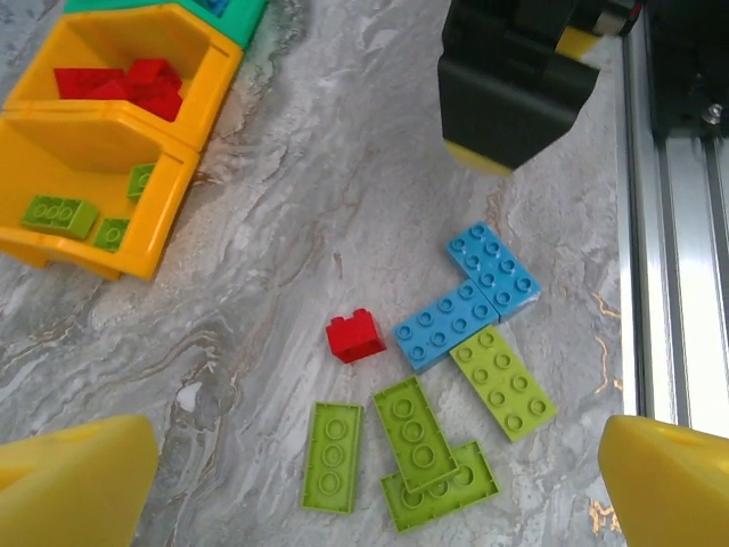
The camera's distance to pixel (617, 197) comes out to 31.5 centimeters.
The z-distance from the camera to the lime plates seen at (416, 433) is 27.0 centimeters.
Of pixel (407, 504) and pixel (519, 51), the one in front from the camera's view is pixel (519, 51).
The distance from the camera to the red brick seen at (355, 335) is 28.6 centimeters.
